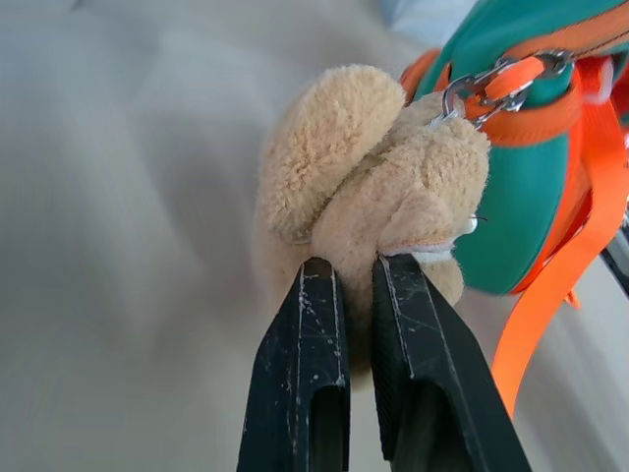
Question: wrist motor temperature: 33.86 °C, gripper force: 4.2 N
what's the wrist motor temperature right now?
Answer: the wrist motor is at 33.86 °C.

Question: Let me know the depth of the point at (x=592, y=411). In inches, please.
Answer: Approx. 11.2 inches

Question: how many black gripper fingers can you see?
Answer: there are two black gripper fingers.

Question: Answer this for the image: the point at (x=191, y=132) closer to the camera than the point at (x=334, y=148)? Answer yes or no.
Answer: No

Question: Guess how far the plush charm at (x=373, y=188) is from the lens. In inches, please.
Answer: Approx. 3.5 inches

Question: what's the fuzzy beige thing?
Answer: it's a plush charm.

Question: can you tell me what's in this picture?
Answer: a black two-fingered gripper is at a fuzzy beige plush charm, next to a teal and orange bag on a pale surface.

